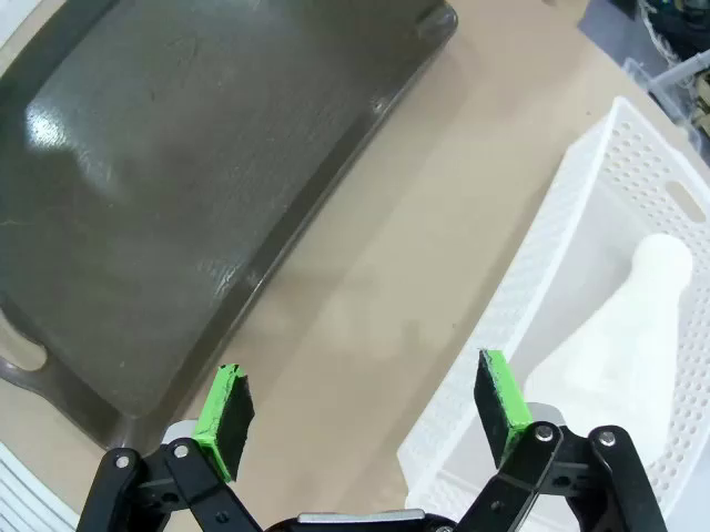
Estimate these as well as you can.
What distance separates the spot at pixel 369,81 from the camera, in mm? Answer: Maybe 260 mm.
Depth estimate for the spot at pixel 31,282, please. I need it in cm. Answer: 21.8 cm from the camera.
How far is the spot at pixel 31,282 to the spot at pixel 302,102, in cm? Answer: That's roughly 23.1 cm.
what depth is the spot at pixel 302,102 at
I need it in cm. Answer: The spot at pixel 302,102 sits about 25.2 cm away.
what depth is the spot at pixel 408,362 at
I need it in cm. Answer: 25.1 cm or so.
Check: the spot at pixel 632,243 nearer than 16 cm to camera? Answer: no
